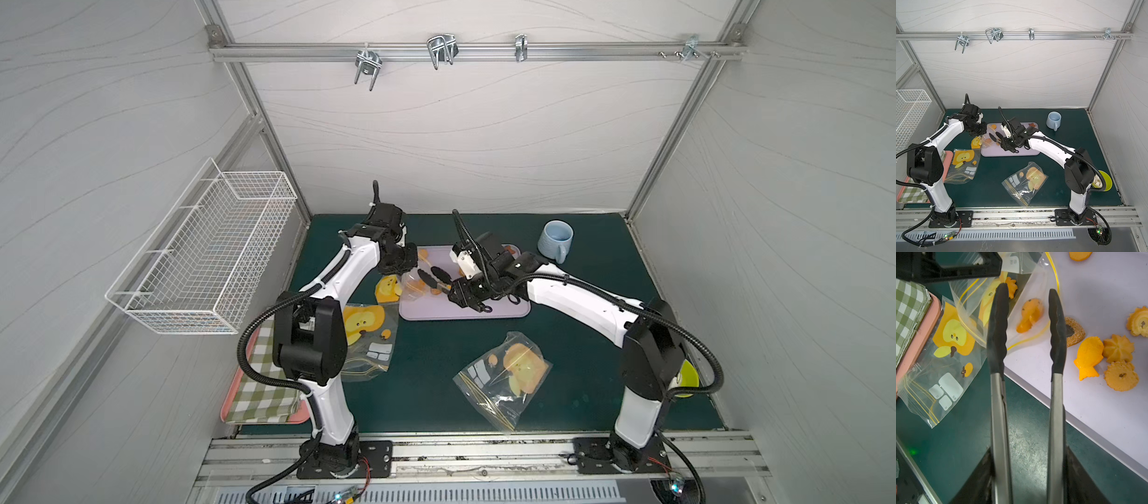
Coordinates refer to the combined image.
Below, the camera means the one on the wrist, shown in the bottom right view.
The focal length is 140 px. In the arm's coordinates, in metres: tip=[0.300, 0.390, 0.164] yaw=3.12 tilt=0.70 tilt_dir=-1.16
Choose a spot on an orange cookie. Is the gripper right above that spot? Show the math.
Orange cookie: pixel (1031, 314)
Where the gripper would land: (1028, 455)
Gap right in the picture ≈ -0.041 m, after correcting for the viewing angle (in raw pixels, the point is right of the landing spot)
Gap up in the picture ≈ 0.177 m
Picture right, in the arm's axes = (cos(yaw), sin(yaw)) = (cos(3.12), sin(3.12)) = (-1.000, 0.022)
Picture up, in the arm's axes = (-sin(yaw), cos(yaw)) = (-0.022, -1.000)
Move = gap right × picture right + gap up × picture up = -0.041 × (-1.000, 0.022) + 0.177 × (-0.022, -1.000) = (0.037, -0.178) m
New position = tip + move = (0.300, 0.390) + (0.037, -0.178) = (0.337, 0.212) m
Length of the move = √(0.037² + (-0.178)²) = 0.182 m
Lined up (within 0.02 m)? 0.182 ≥ 0.02, so no
